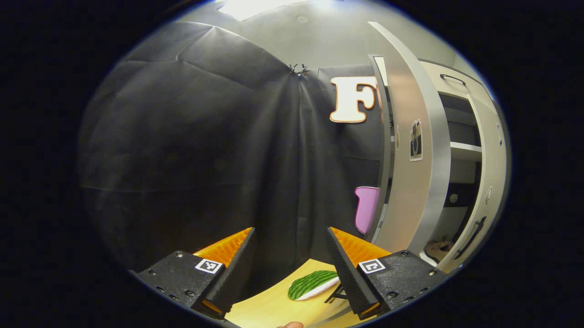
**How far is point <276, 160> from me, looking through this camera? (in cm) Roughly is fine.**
Approx. 66 cm.

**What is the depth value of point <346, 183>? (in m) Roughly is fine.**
Approx. 0.76 m.

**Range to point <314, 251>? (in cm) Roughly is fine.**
Approx. 82 cm.

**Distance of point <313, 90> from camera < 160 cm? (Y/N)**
Y.

